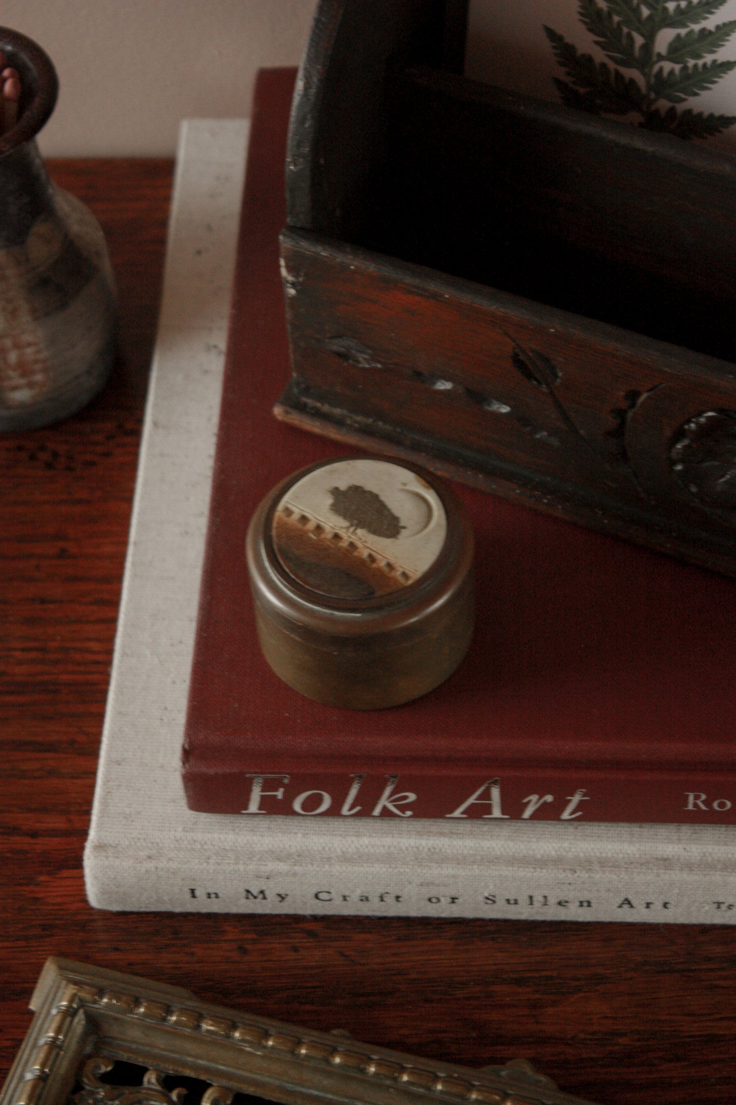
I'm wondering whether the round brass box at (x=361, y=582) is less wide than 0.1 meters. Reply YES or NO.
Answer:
YES
